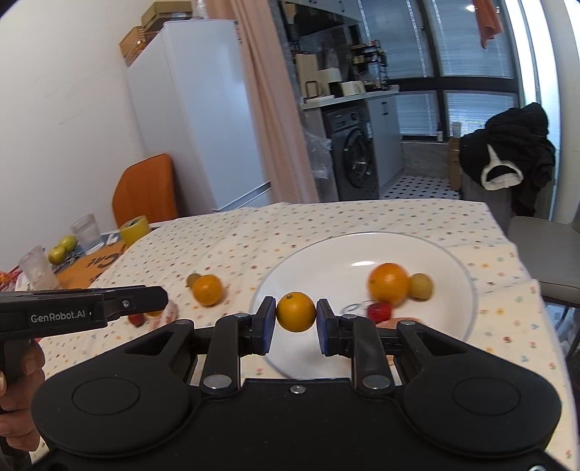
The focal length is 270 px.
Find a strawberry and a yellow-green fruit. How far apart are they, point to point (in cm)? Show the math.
Strawberry: at (379, 312), depth ≈ 22.7 cm
Yellow-green fruit: at (421, 286), depth ≈ 23.9 cm
Gap in the image plane ≈ 5.0 cm
Depth gap = 23.9 - 22.7 = 1.2 cm
Total distance = √(gap in the image plane² + depth gap²) = √(5.0² + 1.2²) = 5.1 cm
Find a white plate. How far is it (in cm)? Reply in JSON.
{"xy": [468, 290], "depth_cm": 20.2}
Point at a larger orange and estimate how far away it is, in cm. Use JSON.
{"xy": [389, 283], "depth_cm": 23.7}
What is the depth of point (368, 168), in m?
2.003
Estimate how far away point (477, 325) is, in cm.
20.1
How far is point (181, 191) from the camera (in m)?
1.187
